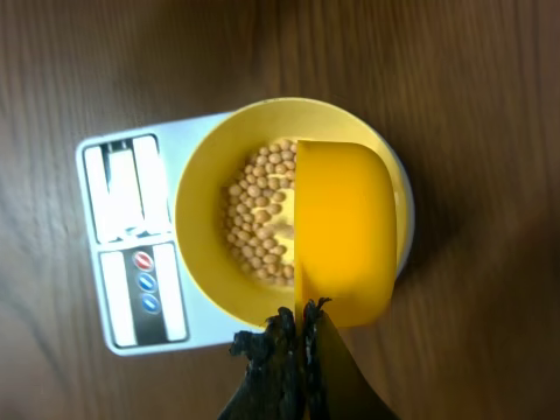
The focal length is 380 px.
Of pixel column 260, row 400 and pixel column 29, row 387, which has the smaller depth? pixel column 260, row 400
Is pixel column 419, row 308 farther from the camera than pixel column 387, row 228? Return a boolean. true
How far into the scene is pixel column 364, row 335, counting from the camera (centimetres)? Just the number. 27.4
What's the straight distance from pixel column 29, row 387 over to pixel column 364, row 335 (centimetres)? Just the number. 24.7
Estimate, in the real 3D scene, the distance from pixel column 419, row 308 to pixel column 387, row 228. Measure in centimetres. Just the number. 18.2
